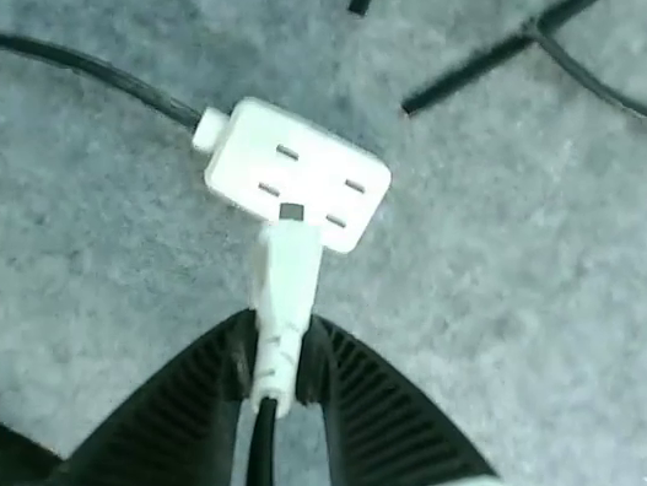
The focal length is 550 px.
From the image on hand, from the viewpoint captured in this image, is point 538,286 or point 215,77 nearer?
point 215,77

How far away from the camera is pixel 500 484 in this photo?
80mm

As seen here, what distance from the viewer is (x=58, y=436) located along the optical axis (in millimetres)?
216

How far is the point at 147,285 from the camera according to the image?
0.19m

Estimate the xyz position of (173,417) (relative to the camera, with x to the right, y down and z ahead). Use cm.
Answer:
(-2.5, 2.9, 9.4)

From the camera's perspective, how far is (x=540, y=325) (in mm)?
199

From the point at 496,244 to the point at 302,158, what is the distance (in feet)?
0.24

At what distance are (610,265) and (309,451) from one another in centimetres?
13.0

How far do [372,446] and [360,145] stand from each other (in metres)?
0.10

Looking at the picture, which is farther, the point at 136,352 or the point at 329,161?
the point at 136,352

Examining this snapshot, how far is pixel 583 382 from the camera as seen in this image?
8.26 inches

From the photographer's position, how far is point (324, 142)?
15.5 centimetres

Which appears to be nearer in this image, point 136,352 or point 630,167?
point 630,167

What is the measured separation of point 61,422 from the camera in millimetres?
213

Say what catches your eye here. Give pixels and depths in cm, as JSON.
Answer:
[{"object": "plug", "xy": [285, 269], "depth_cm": 12.0}, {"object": "socket block", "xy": [333, 183], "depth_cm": 15.9}]

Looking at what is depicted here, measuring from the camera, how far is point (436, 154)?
17.3 cm

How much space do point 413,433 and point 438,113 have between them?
0.11 meters

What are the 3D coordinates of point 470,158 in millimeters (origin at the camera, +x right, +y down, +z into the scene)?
(46, -27, 174)
